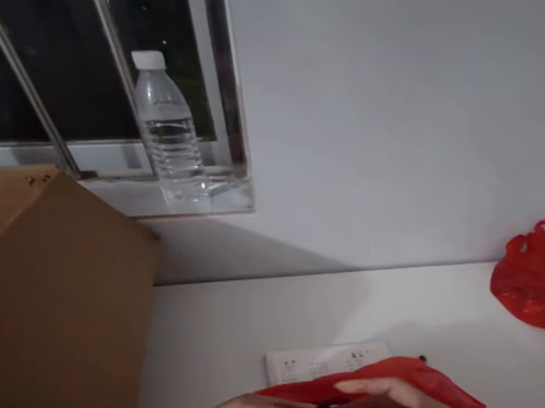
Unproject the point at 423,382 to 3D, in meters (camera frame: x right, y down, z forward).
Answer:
(0.151, 0.234, 0.321)

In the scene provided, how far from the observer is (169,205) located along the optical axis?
2.061 ft

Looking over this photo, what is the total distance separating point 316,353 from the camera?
428 millimetres

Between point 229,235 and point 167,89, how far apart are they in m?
0.24

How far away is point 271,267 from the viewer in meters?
0.63

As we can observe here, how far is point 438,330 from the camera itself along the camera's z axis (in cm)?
46.4

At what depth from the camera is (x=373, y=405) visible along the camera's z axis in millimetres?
247

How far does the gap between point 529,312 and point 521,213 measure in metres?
0.23

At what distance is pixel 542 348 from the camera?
1.359 ft

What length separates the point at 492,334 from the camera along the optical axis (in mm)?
450

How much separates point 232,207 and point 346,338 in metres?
0.30

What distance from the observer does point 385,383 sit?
250 millimetres

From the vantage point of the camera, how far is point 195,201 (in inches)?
24.11

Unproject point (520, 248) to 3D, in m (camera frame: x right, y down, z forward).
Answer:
(0.442, 0.099, 0.635)

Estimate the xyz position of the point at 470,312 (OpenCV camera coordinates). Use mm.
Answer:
(296, 208, 506)
